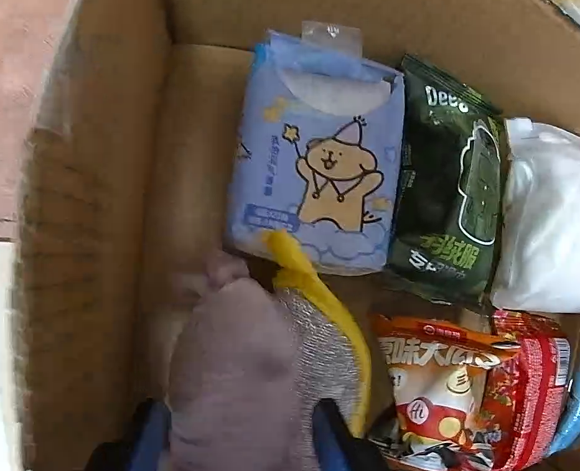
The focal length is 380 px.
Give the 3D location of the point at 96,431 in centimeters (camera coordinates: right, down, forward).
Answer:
(-6.6, 6.6, 10.7)

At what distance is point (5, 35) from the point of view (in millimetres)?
160

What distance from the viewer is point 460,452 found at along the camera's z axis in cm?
16.0

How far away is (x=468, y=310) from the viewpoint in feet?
0.672

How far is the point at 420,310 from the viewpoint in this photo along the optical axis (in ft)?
0.647

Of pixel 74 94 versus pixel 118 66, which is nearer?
pixel 74 94

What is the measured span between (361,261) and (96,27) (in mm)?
126

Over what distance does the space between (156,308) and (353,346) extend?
91 mm

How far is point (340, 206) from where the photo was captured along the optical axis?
0.502ft

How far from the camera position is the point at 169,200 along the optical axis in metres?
0.171

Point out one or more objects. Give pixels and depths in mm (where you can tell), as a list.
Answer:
- red pack (530, 376): 171 mm
- open cardboard box (102, 146): 103 mm
- orange snack bag (437, 382): 149 mm
- purple tissue pack (318, 158): 152 mm
- green wipes pack (449, 190): 159 mm
- white bag (561, 214)

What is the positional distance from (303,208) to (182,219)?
0.193 feet

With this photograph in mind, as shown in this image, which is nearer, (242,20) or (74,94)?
(74,94)

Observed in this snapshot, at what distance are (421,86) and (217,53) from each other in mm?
100

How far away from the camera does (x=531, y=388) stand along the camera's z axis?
0.559 feet

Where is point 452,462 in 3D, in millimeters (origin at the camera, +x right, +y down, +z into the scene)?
(92, 113, 163)

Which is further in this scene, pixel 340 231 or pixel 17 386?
pixel 340 231

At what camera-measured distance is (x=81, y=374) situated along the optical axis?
0.315ft
